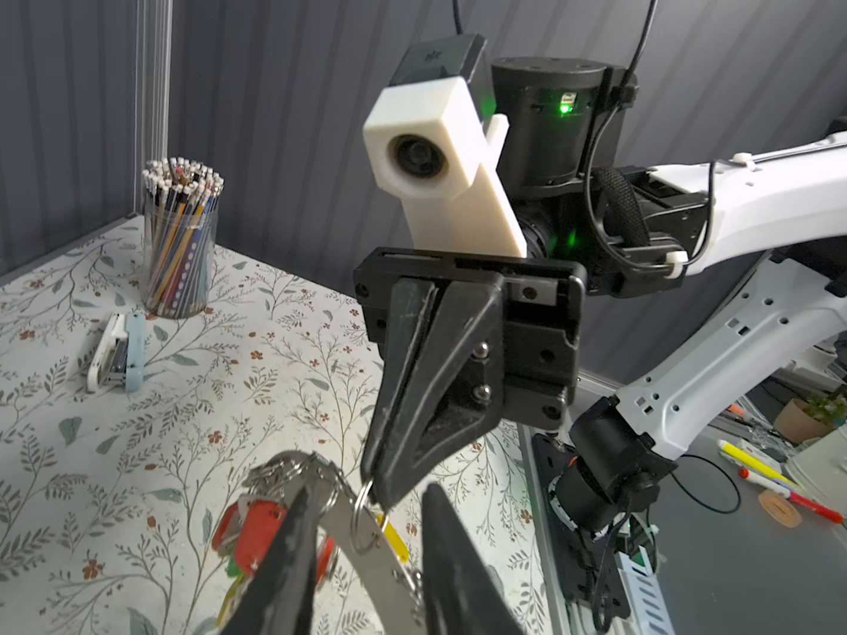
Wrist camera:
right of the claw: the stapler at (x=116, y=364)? nope
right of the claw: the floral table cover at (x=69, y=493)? nope
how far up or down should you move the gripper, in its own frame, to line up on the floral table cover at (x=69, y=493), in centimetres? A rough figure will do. down by 22 cm
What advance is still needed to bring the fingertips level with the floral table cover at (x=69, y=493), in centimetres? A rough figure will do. 17 cm
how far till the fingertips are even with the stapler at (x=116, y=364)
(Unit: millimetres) 294 mm
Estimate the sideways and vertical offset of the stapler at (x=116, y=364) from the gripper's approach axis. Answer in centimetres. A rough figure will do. left by 27 cm, down by 19 cm
